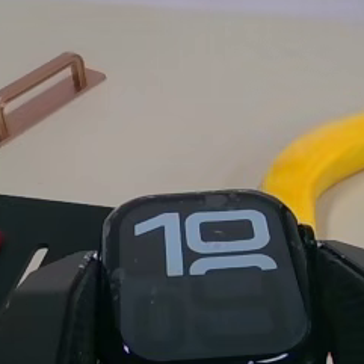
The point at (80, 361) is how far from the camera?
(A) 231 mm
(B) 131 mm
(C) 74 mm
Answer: C
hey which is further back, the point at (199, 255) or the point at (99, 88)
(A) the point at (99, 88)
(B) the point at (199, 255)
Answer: A
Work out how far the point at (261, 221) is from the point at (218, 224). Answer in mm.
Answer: 8 mm.
